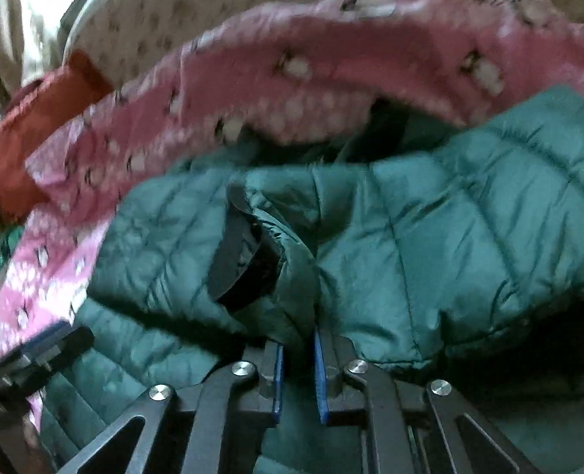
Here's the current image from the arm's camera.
[request] the depth at the spot at pixel column 118, row 322? Reply in plain English.
[reply] Close to 157 mm.
[request] I'm trying to tell which is farther from the camera, the spot at pixel column 265, row 125 or the spot at pixel column 415, row 56. Reply in plain English.
[reply] The spot at pixel column 265, row 125 is more distant.
[request] Is the spot at pixel column 230, row 154 in excess of 110 mm from the lens? (Y/N)
[reply] Y
[request] camera to the spot at pixel column 236, row 260 longer than camera to the spot at pixel column 219, row 206? (Y/N)
[reply] N
[request] What depth does the camera see the spot at pixel column 270, row 34 at? Reply in plain English.
[reply] Somewhere near 205 mm.
[request] Tell me the distance between the spot at pixel column 265, row 125 and the spot at pixel column 118, row 322. Reply in plain English.
[reply] roughly 227 mm
